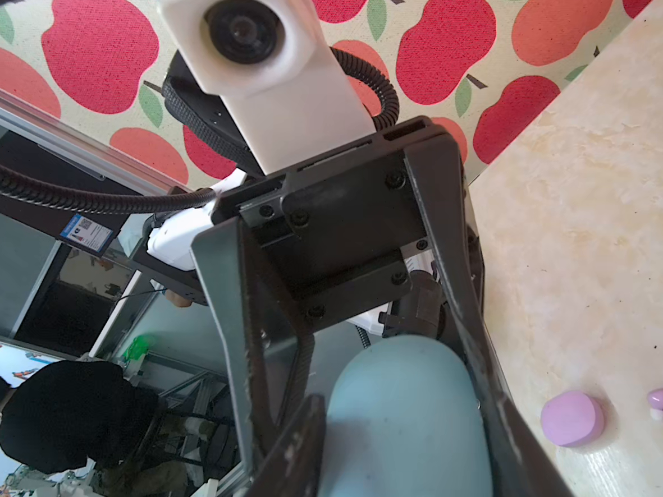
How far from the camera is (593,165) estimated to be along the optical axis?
44.8 centimetres

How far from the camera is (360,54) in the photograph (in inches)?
23.07

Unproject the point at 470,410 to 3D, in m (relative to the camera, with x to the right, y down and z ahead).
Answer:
(0.034, 0.036, 0.090)

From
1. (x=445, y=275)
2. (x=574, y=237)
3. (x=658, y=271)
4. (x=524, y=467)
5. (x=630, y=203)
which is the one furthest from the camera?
(x=574, y=237)

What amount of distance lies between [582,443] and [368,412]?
0.373m

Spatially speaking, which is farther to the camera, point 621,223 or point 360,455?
point 621,223

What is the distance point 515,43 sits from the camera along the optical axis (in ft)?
1.836

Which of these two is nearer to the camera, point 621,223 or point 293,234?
point 293,234

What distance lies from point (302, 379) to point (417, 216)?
67 millimetres

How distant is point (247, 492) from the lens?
7.6 cm

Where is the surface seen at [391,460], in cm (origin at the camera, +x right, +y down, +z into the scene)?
(1.4, 4.1, 8.4)

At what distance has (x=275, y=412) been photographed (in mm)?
129

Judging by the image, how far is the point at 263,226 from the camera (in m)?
0.147

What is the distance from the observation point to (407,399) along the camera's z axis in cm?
9.1

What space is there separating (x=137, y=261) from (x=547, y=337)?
0.445 metres

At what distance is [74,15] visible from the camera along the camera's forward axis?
0.578 meters

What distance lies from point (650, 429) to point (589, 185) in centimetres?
27.2

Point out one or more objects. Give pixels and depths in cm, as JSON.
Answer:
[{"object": "closed lilac case", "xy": [571, 418], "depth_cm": 35.0}]
